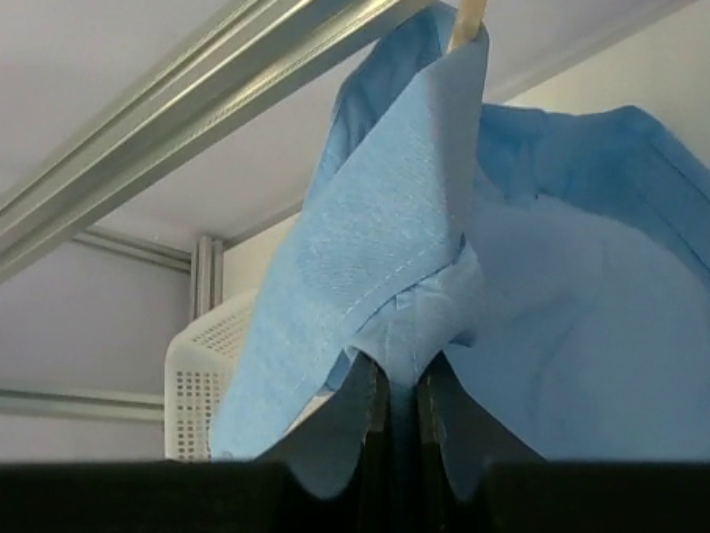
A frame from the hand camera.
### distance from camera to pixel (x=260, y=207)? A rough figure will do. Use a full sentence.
The camera sees pixel (x=260, y=207) at a depth of 1.03 metres.

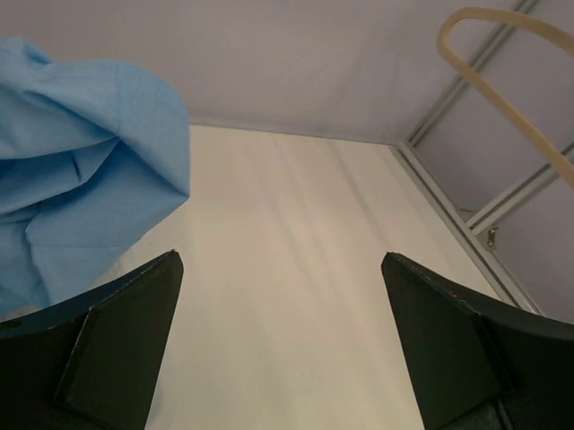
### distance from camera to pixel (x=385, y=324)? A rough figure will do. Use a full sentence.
The camera sees pixel (x=385, y=324) at a depth of 0.55 metres.

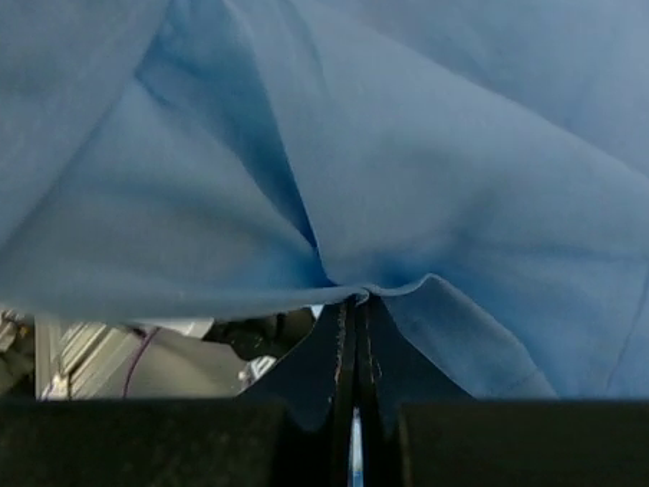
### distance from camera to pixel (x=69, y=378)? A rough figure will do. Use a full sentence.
The camera sees pixel (x=69, y=378) at a depth of 0.91 metres.

